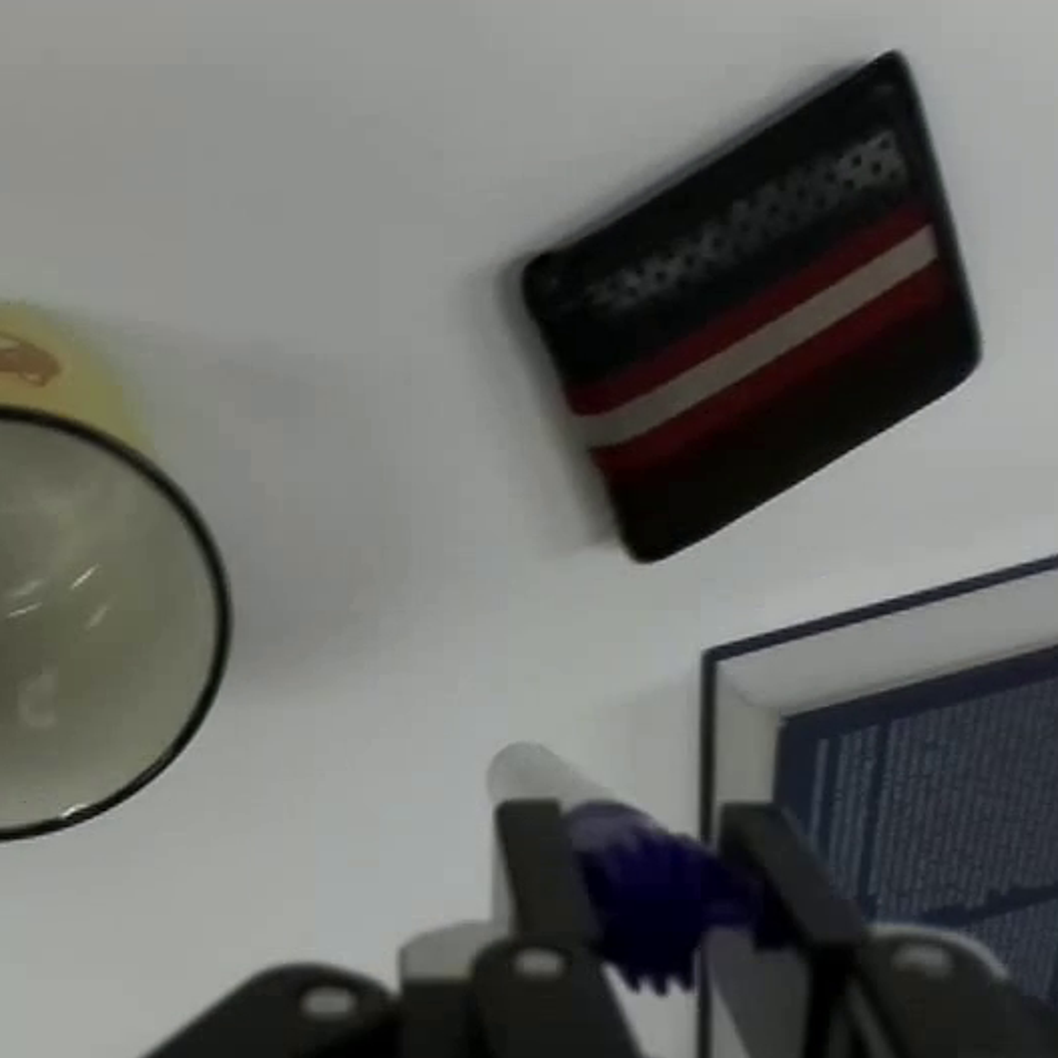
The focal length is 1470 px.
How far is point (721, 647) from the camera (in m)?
0.450
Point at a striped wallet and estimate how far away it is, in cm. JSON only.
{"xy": [749, 314], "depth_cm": 36.3}
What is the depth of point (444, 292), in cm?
36.4
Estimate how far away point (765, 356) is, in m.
0.368
